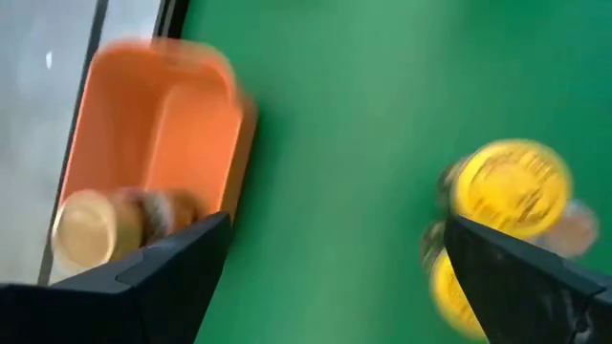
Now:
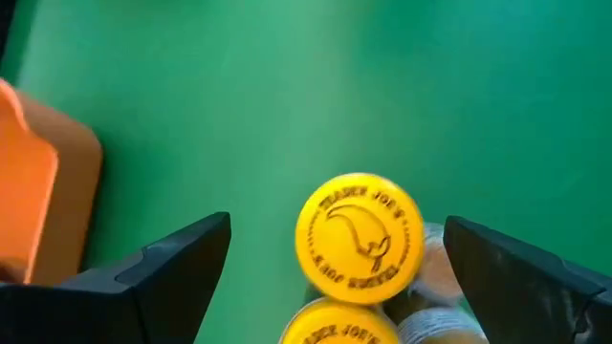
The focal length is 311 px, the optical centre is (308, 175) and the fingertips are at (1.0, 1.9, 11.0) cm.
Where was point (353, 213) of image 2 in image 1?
[513, 168]
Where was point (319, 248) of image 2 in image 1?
[483, 191]
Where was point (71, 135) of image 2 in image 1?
[247, 100]
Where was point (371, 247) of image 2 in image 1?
[527, 193]
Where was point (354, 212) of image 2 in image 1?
[514, 167]
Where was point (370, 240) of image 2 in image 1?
[528, 187]
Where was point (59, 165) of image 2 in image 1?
[242, 124]
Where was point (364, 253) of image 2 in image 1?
[522, 197]
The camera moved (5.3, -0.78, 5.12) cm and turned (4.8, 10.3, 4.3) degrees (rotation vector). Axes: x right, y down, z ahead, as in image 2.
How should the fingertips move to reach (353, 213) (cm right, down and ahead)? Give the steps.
Same point in image 1: (513, 168)
Lens distortion: small
Corrected for the turn = (513, 168) rotated by (-4.8, -10.3, -4.3) degrees = (441, 182)
Parallax in x = 441 - 353 = 88 px
Pixels from centre = 441 - 308 = 133 px
Depth = (focal length × move right - pixels from centre × move ahead) / parallax = (311 × 5.3 - 133 × 5.12) / 88 = (1648.3 - 680.96) / 88 = 967.34 / 88 = 11.0 cm
Right of the camera = (x - centre x) × depth / focal length = (353 - 308) × 11.0 / 311 = 1.6 cm
Down from the camera = (y - centre y) × depth / focal length = (213 - 175) × 11.0 / 311 = 1.3 cm
Offset = (right, down, depth) - fingertips = (1.6, 1.3, 11.0) - (1.0, 1.9, 11.0) = (0.6, -0.6, 0.0) cm
Between the fingers? yes
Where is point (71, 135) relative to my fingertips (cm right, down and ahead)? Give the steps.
Same point in image 1: (247, 100)
Lens distortion: small
Corrected for the turn = (247, 100) rotated by (-4.8, -10.3, -4.3) degrees = (183, 131)
Parallax in x = 183 - 71 = 112 px
Pixels from centre = 183 - 308 = -125 px
Depth = (focal length × move right - pixels from centre × move ahead) / parallax = (311 × 5.3 - (-125) × 5.12) / 112 = (1648.3 - (-640)) / 112 = 2288.3 / 112 = 20.4 cm
Right of the camera ≈ -15.8 cm
Down from the camera ≈ -2.7 cm
Offset = (right, down, depth) - fingertips = (-15.8, -2.7, 20.4) - (1.0, 1.9, 11.0) = (-16.8, -4.6, 9.4) cm
Between the fingers? no
